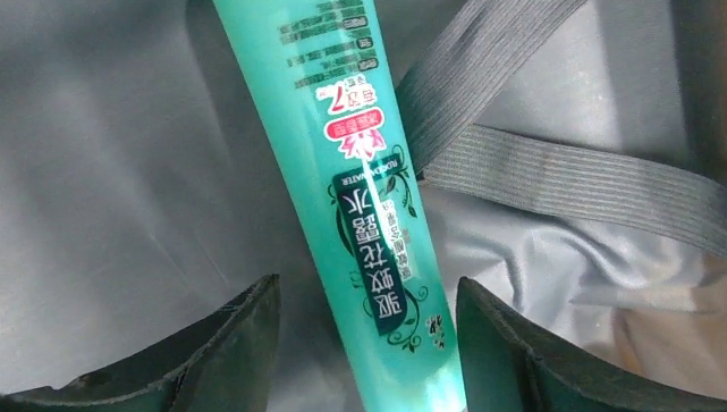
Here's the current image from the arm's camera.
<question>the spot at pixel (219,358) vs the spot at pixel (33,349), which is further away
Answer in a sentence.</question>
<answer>Comparing the spot at pixel (219,358) with the spot at pixel (33,349), the object at greater depth is the spot at pixel (33,349).</answer>
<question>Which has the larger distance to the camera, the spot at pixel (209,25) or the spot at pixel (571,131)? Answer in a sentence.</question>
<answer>Of the spot at pixel (209,25) and the spot at pixel (571,131), the one farther from the camera is the spot at pixel (571,131).</answer>
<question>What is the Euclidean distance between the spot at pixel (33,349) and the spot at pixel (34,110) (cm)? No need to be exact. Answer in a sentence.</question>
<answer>The distance separating the spot at pixel (33,349) and the spot at pixel (34,110) is roughly 7 cm.</answer>
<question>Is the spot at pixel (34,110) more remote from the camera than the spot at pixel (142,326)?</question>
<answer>No</answer>
